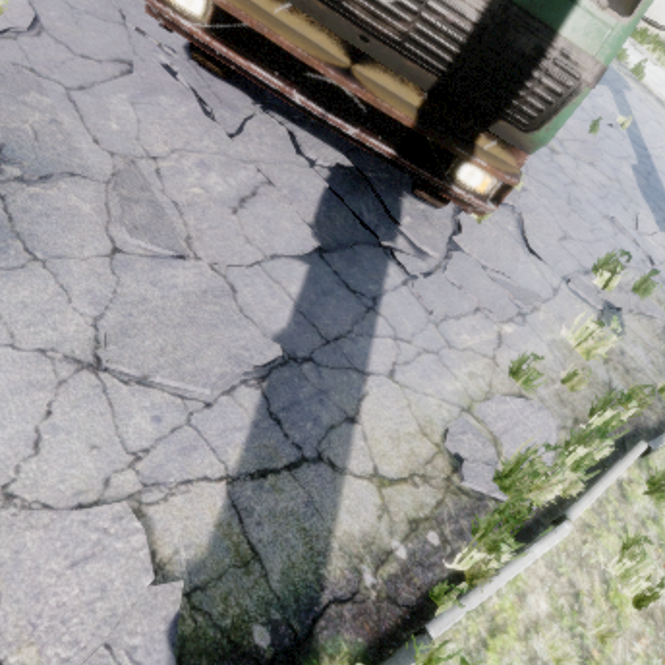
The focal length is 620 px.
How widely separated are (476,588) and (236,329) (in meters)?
2.14

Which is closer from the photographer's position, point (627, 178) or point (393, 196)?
point (393, 196)

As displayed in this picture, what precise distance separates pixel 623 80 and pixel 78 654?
1618cm

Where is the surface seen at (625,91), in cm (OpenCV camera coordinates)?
(685, -561, 1376)

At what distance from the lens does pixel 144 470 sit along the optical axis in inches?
129

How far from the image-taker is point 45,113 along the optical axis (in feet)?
15.1

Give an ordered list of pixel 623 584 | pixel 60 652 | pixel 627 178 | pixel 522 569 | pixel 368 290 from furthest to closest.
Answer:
pixel 627 178
pixel 368 290
pixel 623 584
pixel 522 569
pixel 60 652

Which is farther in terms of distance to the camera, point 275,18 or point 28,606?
point 275,18

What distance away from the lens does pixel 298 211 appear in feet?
17.0

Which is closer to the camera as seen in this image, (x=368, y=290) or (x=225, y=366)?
(x=225, y=366)

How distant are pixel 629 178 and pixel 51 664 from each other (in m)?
10.3

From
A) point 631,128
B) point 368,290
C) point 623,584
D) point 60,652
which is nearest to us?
point 60,652

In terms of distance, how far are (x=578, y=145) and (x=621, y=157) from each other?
49.7 inches

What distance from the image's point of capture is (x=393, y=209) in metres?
5.77

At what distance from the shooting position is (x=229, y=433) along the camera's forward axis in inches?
143

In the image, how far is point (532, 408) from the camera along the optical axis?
479 centimetres

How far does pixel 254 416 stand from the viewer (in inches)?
148

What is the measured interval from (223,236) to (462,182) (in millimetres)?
1813

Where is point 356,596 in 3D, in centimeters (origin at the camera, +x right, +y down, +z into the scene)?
(14, 141, 333)

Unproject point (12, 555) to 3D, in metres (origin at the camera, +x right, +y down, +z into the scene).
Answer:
(-1.35, 0.95, 2.80)

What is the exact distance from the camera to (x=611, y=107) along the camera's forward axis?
12.3 m

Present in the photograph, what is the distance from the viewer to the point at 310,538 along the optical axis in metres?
3.43

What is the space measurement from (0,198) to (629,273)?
6.77 meters
